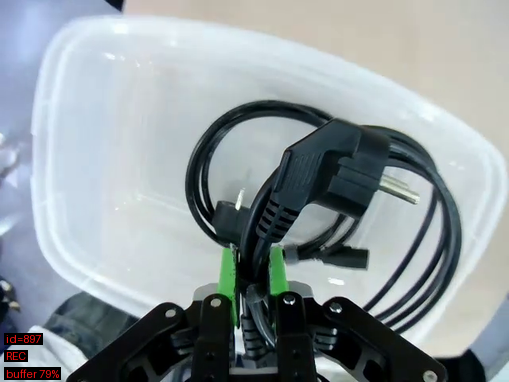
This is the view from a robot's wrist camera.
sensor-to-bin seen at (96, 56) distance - 17.2 cm.
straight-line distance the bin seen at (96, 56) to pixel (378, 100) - 24.2 cm.
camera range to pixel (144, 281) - 23.7 cm.
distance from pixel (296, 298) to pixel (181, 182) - 20.4 cm.
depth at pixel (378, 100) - 24.1 cm.
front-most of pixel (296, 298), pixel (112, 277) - Pixel (296, 298).
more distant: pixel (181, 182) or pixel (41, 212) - Pixel (181, 182).
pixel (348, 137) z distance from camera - 10.8 cm.
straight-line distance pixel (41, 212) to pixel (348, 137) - 22.6 cm.
